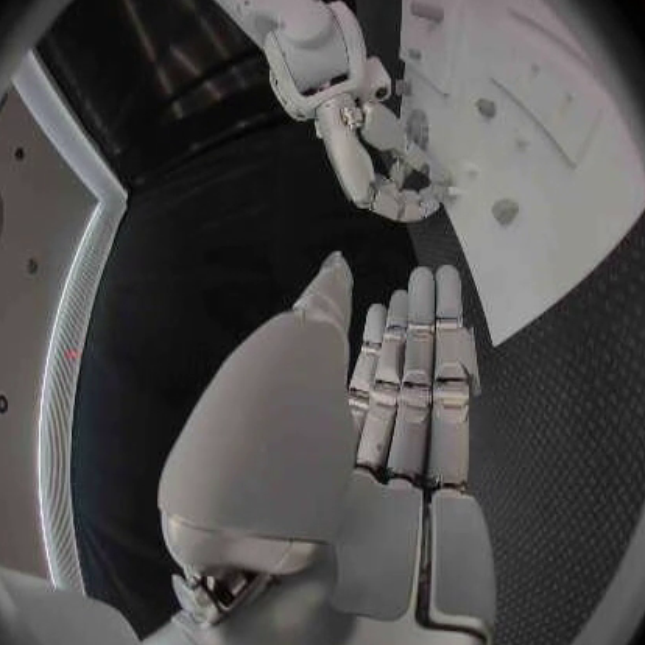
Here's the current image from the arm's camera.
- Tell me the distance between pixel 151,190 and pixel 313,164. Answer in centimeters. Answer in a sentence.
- The distance is about 146.4 centimeters.
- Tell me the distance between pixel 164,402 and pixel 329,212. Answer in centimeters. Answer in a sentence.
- The distance is about 90.1 centimeters.
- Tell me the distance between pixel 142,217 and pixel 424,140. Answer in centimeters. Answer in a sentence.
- The distance is about 184.4 centimeters.
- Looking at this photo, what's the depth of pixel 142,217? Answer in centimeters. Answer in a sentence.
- Its depth is about 120.9 centimeters.
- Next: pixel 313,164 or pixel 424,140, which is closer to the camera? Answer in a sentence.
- That would be pixel 424,140.
